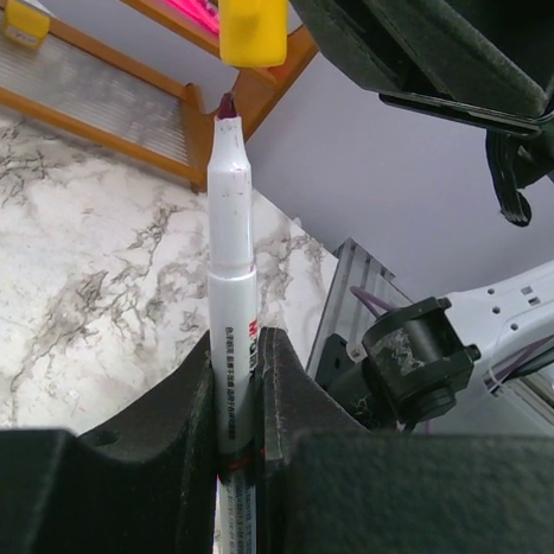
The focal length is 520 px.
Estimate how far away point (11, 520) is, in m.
0.031
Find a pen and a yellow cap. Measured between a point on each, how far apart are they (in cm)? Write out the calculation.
Pen: pixel (230, 179), depth ≈ 9.1 cm
Yellow cap: pixel (247, 40), depth ≈ 8.0 cm
Difference across the image ≈ 2.0 cm
Depth difference = 9.1 - 8.0 = 1.1 cm
Total distance = √(difference across the image² + depth difference²) = √(2.0² + 1.1²) = 2.3 cm
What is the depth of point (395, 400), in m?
0.413
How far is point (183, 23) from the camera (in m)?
0.441
